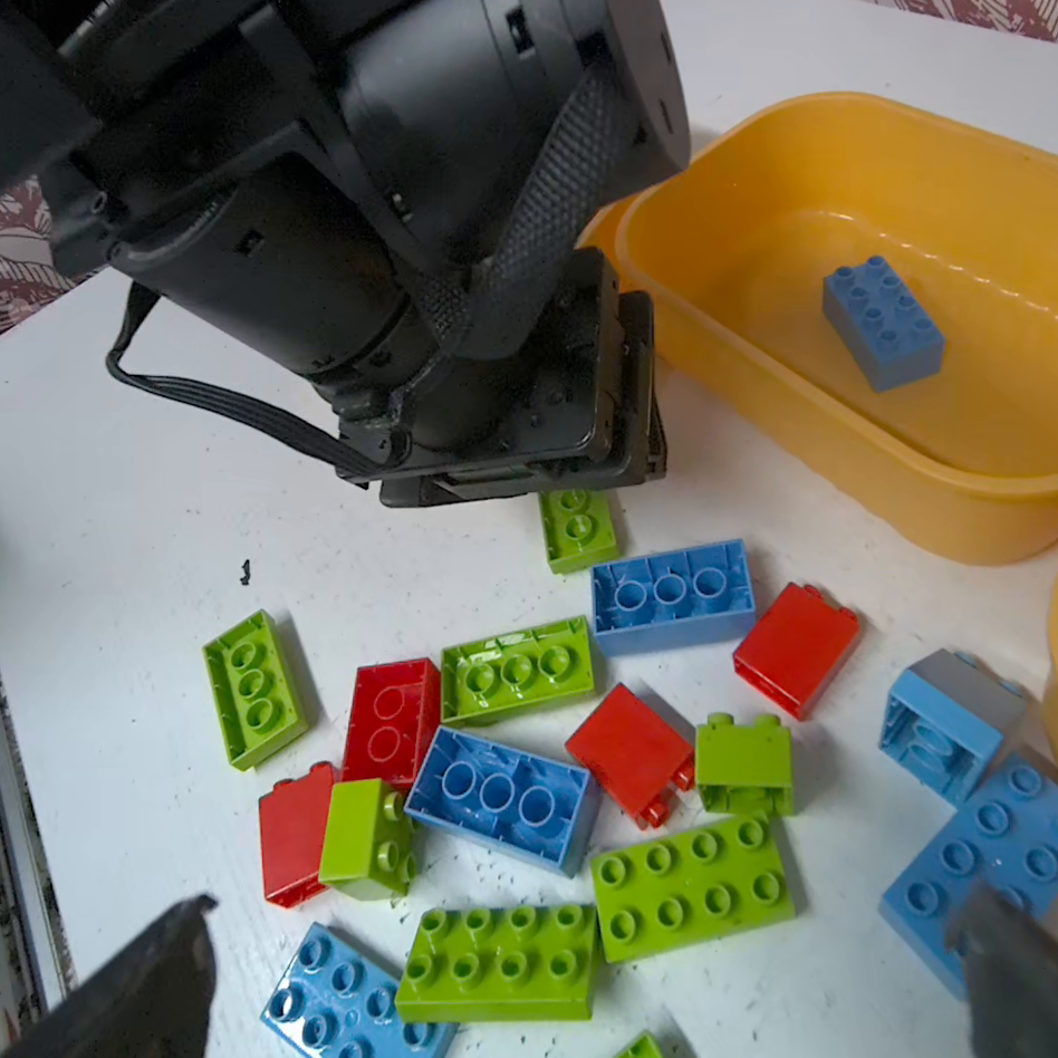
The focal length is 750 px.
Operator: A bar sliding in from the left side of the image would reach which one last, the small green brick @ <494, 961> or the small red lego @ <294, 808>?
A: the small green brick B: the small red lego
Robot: A
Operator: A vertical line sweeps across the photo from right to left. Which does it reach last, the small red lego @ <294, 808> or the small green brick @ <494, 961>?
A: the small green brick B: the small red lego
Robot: B
